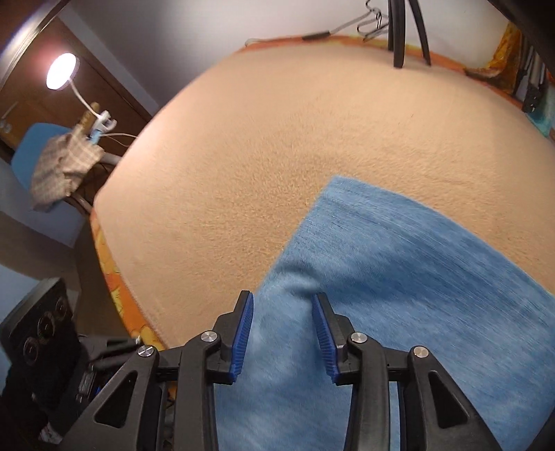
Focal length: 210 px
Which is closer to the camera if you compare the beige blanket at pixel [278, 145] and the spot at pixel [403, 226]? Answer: spot at pixel [403, 226]
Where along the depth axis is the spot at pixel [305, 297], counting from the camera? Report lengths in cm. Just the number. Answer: 13.2
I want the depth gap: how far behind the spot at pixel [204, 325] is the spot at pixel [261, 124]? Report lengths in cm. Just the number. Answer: 6.7
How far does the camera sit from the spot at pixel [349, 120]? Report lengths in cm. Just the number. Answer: 18.3
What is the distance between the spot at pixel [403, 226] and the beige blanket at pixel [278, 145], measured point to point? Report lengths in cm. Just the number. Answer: 14.1
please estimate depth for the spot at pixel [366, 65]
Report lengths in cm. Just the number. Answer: 20.8
